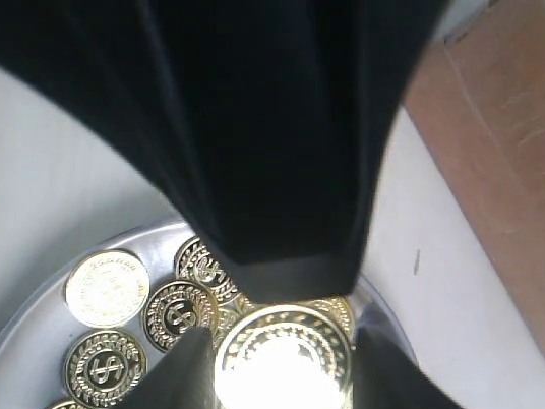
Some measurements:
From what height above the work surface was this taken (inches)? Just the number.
9.4
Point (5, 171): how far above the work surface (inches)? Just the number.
0.0
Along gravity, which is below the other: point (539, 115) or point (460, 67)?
point (460, 67)
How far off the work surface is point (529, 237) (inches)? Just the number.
1.5
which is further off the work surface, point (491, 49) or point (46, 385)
point (491, 49)
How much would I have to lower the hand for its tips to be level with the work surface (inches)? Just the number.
4.7
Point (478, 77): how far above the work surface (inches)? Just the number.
2.3
